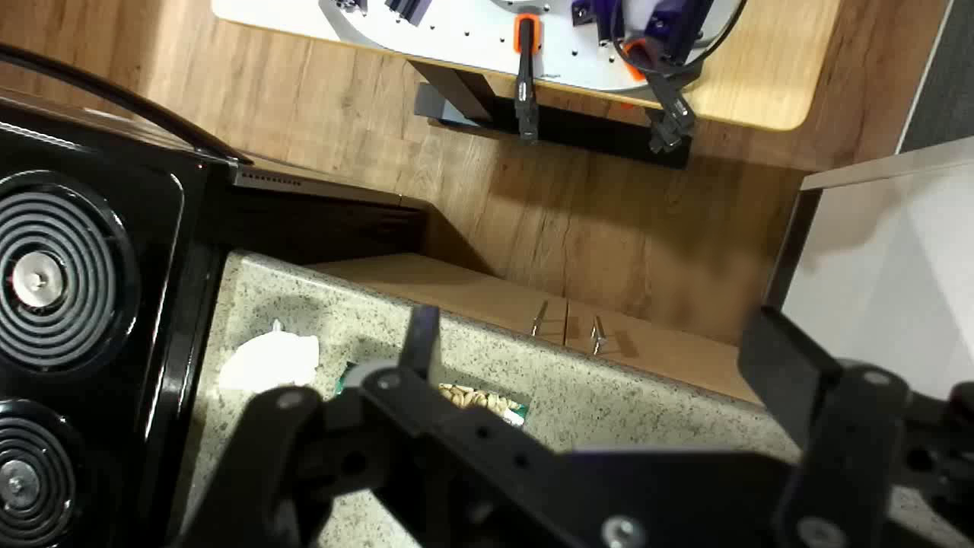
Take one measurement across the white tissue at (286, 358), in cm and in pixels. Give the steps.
True size: about 9.9 cm
Endpoints: (234, 352), (317, 362)
Size in pixels = sqrt((317 - 234)^2 + (362 - 352)^2) = 84 px
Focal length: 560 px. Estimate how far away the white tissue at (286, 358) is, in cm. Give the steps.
Depth = focal length * true size / size in pixels = 560 * 9.9 / 84 = 66.0 cm
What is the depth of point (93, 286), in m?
0.605
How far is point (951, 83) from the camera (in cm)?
114.3
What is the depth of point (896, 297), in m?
0.818
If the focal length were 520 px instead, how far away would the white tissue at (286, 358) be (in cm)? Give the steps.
Depth = focal length * true size / size in pixels = 520 * 9.9 / 84 = 61.3 cm
